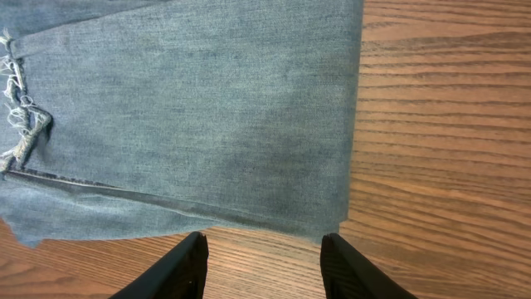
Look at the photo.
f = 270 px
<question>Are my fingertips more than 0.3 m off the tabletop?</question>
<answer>nope</answer>
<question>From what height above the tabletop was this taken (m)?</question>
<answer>about 0.22 m</answer>
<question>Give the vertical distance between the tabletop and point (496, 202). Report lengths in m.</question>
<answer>about 0.00 m</answer>
